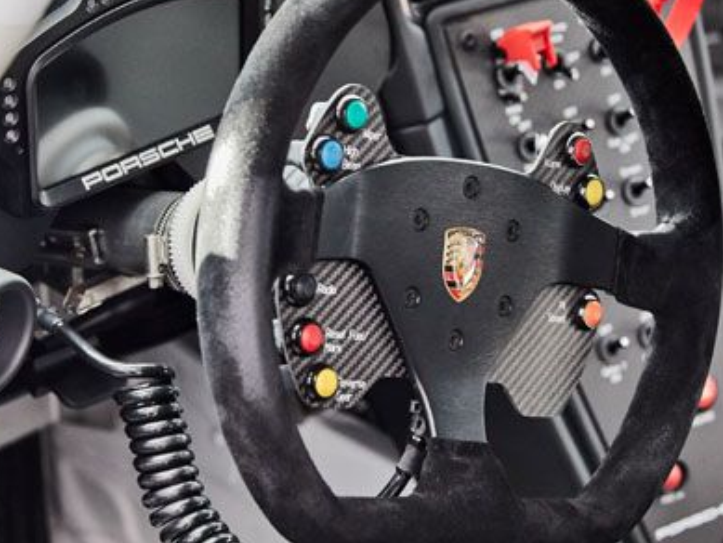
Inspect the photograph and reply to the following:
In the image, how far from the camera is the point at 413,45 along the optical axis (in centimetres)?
159

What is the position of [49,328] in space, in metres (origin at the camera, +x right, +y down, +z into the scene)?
(-0.26, 0.05, 1.29)

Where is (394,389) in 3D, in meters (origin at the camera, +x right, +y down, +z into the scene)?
(0.04, 0.13, 1.79)

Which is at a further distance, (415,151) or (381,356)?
(415,151)

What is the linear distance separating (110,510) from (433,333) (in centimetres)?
132

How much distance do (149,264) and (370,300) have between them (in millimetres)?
216

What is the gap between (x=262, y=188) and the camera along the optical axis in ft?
3.18

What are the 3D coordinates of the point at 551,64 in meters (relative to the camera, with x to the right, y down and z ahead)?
(0.19, -0.21, 1.64)

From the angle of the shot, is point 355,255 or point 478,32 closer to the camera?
point 355,255

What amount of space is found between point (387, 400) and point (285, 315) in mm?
814

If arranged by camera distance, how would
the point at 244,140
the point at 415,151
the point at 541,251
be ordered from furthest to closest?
the point at 415,151
the point at 541,251
the point at 244,140

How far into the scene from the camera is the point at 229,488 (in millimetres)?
2151

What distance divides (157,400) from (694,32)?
2.95 ft

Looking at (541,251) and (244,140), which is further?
(541,251)

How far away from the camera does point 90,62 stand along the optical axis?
1315mm

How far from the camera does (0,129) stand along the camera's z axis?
4.07ft

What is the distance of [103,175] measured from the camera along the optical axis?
4.31 ft

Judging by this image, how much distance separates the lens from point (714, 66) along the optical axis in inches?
112

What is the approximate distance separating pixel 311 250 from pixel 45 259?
457 millimetres

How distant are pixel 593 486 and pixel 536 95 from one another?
21.2 inches

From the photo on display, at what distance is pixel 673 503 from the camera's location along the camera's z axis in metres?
1.75

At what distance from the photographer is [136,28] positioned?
52.6 inches

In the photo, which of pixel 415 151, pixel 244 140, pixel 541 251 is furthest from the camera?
pixel 415 151
